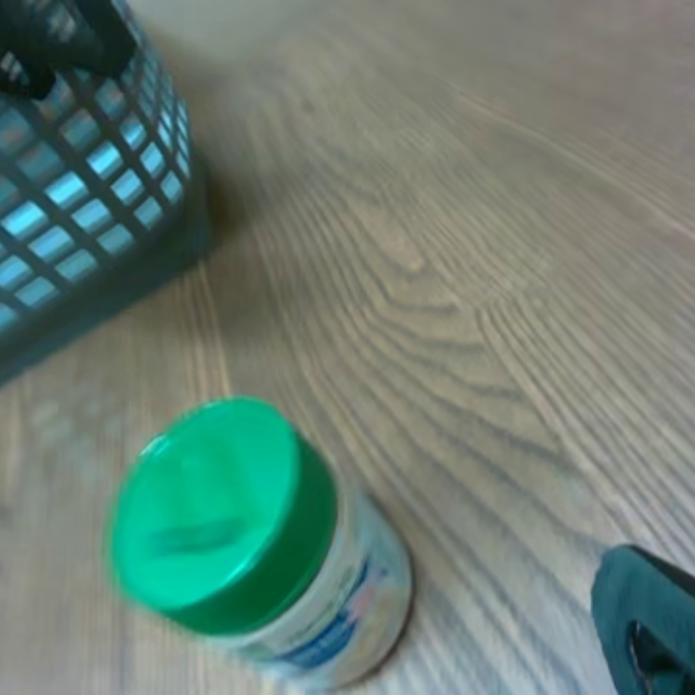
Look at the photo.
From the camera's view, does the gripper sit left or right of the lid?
right
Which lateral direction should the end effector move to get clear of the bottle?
right
